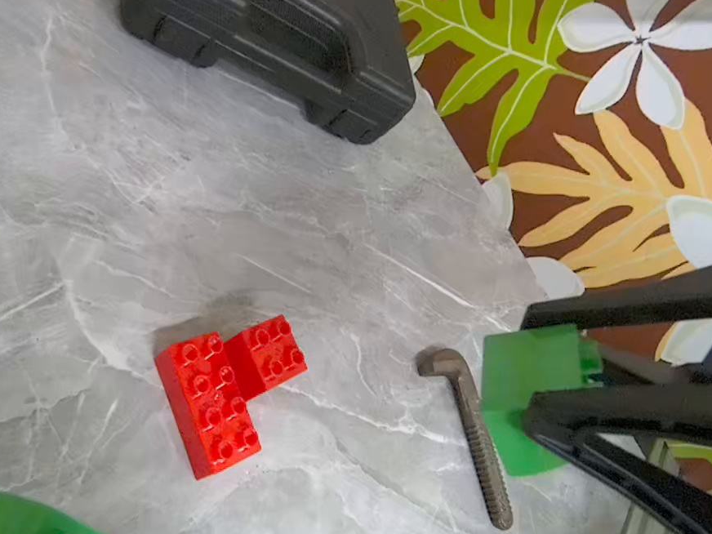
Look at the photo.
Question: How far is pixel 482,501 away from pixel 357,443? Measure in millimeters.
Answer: 121 mm

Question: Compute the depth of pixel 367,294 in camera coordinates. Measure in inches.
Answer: 16.5 in

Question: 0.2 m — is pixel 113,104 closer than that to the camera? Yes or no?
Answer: no

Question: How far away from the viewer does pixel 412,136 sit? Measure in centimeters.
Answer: 56.6 cm

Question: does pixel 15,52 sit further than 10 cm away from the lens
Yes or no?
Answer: yes

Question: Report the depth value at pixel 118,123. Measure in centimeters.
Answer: 32.1 cm

